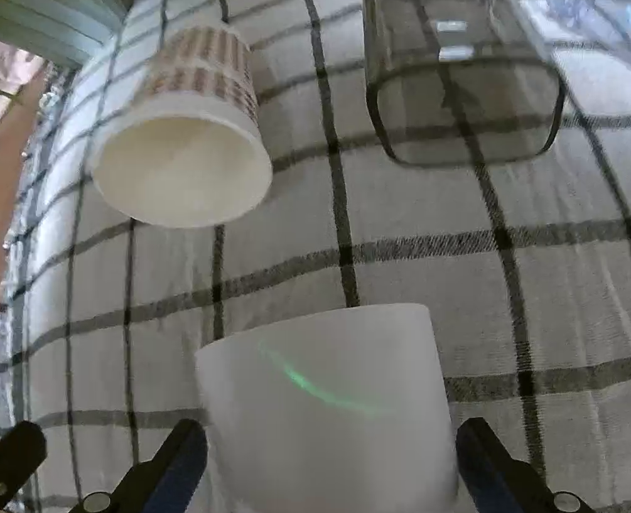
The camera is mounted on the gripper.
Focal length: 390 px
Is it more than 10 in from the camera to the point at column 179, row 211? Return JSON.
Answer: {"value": false}
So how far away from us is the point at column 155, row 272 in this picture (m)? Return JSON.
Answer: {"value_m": 0.185}
